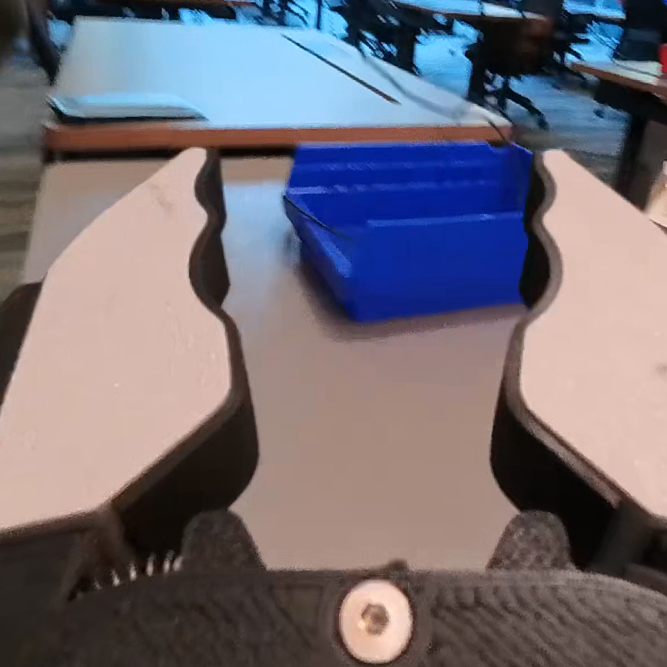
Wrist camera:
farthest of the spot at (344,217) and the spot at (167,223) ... The spot at (344,217).
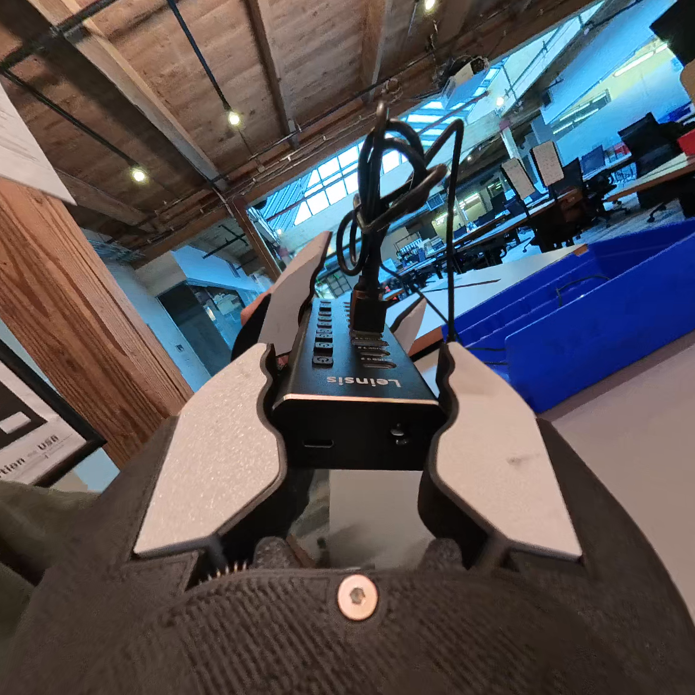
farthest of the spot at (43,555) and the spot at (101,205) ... The spot at (101,205).
